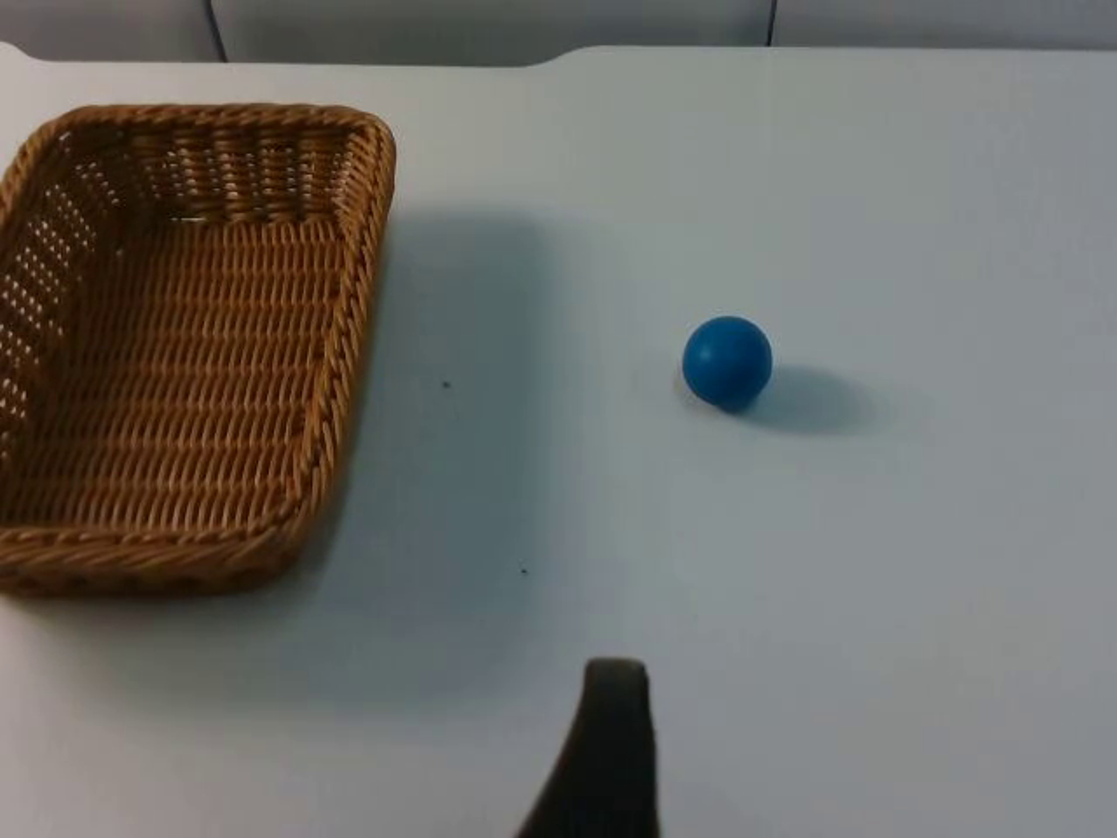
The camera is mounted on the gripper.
Does the ball seen at <725, 362> measure less than 10 cm from side to side?
yes

What distance separates the basket seen at <177, 332> from the camera? (Unit: centimetres)
55.2 cm

From this vantage point, how far off is the ball seen at <725, 362>? (Unit: centimetres)
49.6 cm

